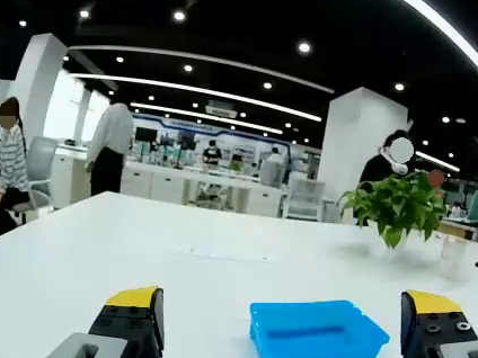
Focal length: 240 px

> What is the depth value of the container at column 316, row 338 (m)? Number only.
0.29
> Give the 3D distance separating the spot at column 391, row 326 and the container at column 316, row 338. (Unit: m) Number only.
0.16
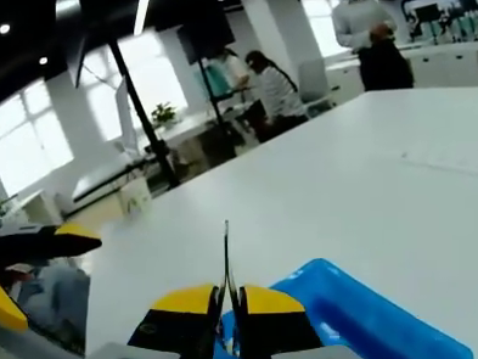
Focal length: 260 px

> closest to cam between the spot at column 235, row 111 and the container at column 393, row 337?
container at column 393, row 337
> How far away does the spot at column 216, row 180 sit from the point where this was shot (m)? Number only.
0.67
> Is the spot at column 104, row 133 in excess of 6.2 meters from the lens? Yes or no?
no
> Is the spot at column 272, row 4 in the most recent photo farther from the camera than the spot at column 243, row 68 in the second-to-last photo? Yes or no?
no
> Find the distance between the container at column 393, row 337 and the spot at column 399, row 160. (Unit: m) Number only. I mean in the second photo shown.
0.36
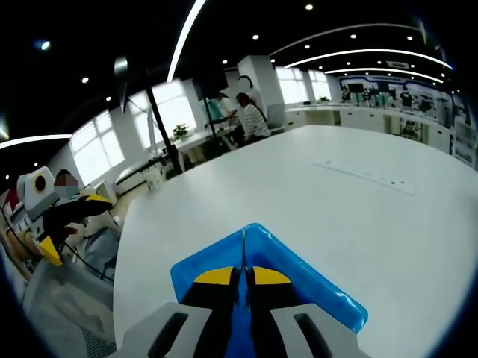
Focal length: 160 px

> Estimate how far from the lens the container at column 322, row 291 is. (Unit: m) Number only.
0.10
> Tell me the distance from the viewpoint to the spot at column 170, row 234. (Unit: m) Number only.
0.30
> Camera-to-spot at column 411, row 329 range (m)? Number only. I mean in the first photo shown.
0.06
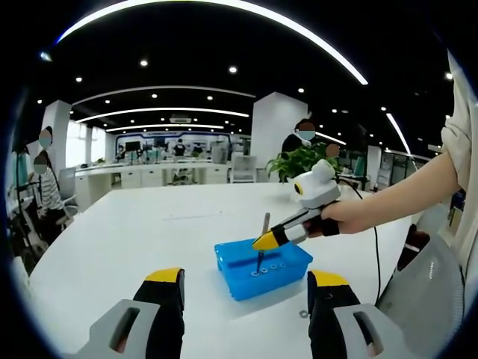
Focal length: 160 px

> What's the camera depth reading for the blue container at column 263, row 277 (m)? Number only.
0.23
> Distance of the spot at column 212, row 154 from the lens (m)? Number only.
3.53
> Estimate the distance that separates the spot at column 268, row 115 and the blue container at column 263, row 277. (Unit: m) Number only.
3.62
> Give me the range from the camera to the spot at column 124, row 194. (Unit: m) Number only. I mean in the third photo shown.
3.45
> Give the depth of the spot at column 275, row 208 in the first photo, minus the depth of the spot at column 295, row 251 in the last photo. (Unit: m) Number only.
2.58
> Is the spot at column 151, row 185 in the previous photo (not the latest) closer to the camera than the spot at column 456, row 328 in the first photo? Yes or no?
no
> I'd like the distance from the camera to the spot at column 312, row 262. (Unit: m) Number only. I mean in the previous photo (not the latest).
0.17
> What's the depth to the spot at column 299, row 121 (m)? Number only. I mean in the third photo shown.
2.77
